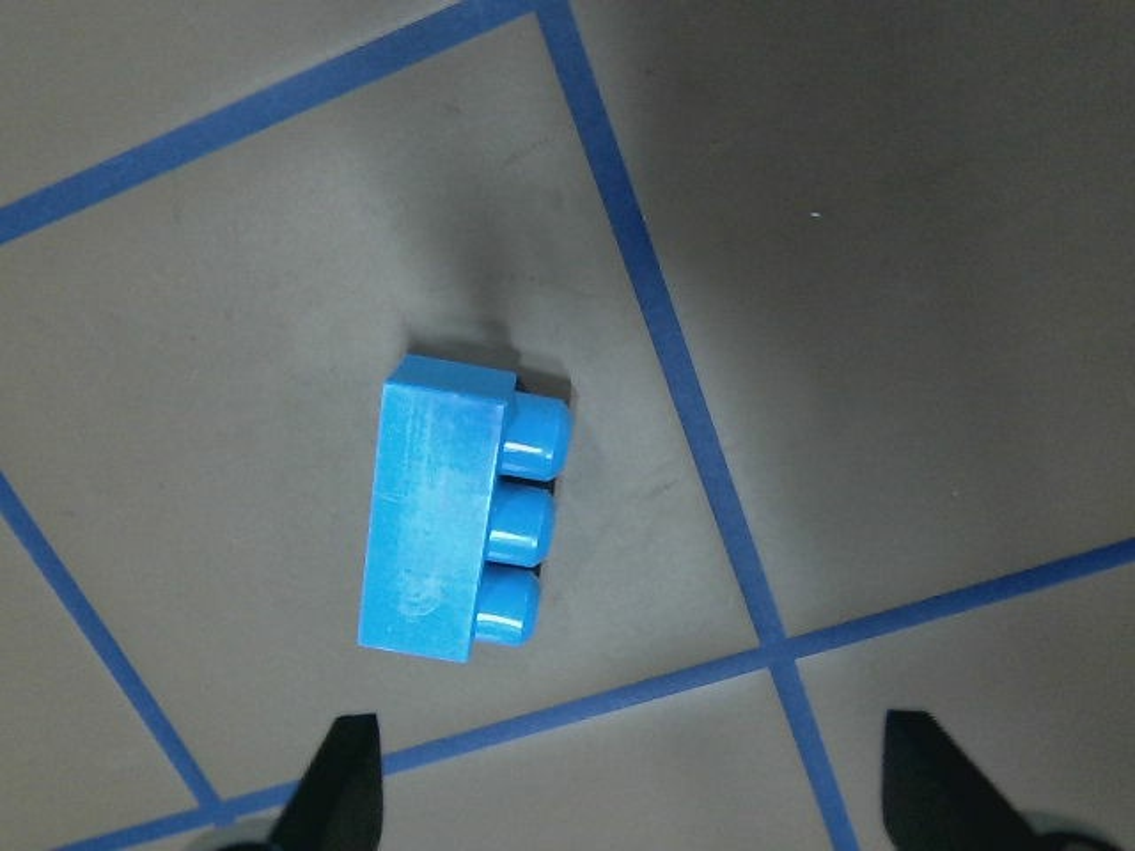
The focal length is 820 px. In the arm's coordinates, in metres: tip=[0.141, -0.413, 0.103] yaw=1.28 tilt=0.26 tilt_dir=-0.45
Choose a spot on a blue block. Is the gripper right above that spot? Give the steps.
Blue block: pixel (458, 539)
Where the gripper would land: (625, 488)
Gap right in the picture ~ -0.047 m
Gap up in the picture ~ 0.001 m
Picture right, in the arm's axes = (cos(yaw), sin(yaw)) = (cos(1.28), sin(1.28)) = (0.287, 0.958)
Picture up, in the arm's axes = (-sin(yaw), cos(yaw)) = (-0.958, 0.287)
Move = gap right * picture right + gap up * picture up = -0.047 * (0.287, 0.958) + 0.001 * (-0.958, 0.287) = (-0.014, -0.045) m
Goal = tip + move = (0.141, -0.413) + (-0.014, -0.045) = (0.127, -0.458) m
Length of the move = sqrt((-0.014)**2 + (-0.045)**2) = 0.047 m
Lined up (within 0.02 m)? 0.047 >= 0.02, so no
